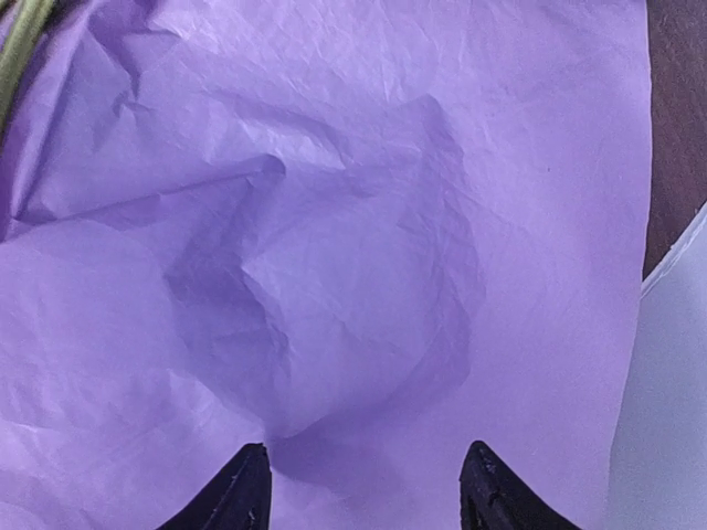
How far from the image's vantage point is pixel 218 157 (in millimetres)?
136

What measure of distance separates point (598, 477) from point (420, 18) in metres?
0.254

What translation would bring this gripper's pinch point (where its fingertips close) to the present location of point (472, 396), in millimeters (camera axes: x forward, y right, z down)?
(62, 48, 5)

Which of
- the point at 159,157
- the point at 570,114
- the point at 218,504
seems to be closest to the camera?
the point at 218,504

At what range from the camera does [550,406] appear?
6.45 inches

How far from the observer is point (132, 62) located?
118 mm

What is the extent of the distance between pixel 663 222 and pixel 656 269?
33 mm

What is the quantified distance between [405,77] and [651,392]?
24.0 centimetres

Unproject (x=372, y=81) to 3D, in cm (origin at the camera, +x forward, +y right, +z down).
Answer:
(13.7, 0.5, -7.2)

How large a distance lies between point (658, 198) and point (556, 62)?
0.350 ft

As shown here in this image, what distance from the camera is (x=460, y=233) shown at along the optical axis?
0.495ft

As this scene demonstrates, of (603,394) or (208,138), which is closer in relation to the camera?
(208,138)

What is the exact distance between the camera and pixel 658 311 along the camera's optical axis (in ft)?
0.687

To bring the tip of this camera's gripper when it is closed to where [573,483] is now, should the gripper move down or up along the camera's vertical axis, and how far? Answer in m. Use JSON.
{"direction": "down", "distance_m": 0.071}

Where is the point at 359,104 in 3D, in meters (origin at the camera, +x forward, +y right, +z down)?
(0.139, 0.000, -0.063)

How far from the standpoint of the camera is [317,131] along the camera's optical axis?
141 millimetres

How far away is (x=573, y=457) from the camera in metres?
0.165

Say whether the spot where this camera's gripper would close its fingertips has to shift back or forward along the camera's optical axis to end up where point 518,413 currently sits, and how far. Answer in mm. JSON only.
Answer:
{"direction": "forward", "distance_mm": 68}

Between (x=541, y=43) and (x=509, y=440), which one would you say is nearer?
(x=541, y=43)

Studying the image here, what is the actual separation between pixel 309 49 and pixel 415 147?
0.059 meters

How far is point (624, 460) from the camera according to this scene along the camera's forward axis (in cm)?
16.7

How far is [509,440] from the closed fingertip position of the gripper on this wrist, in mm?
104

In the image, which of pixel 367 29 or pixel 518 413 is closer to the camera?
pixel 367 29

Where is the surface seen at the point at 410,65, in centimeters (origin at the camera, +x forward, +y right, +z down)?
(13.6, 2.1, -7.9)

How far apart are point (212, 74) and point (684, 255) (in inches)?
12.52

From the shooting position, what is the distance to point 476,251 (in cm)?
15.4

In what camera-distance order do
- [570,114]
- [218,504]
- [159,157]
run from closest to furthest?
[218,504] < [159,157] < [570,114]
